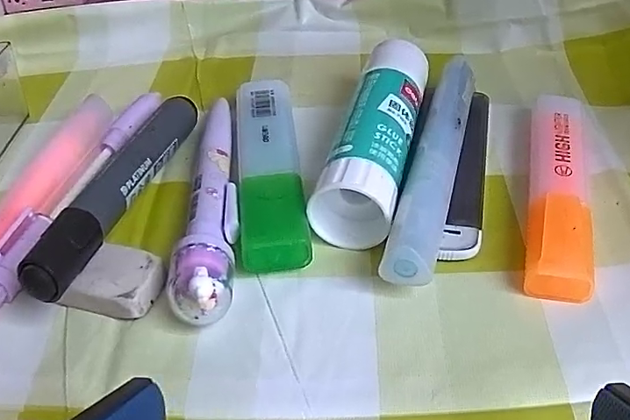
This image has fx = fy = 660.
If the picture were reflected across its vertical centre line, is the lilac pen at pixel <204, 265> then to the right or left of the grey marker at pixel <58, 257>? Left
If the grey marker at pixel <58, 257> is dragged toward the glue stick at pixel <351, 210>, which side of the grey marker at pixel <58, 257> leads, left or right? Right
Pulling a string tight with the lilac pen at pixel <204, 265> as the anchor and the glue stick at pixel <351, 210> as the far end, which way does it stretch in the image, left or right? Right
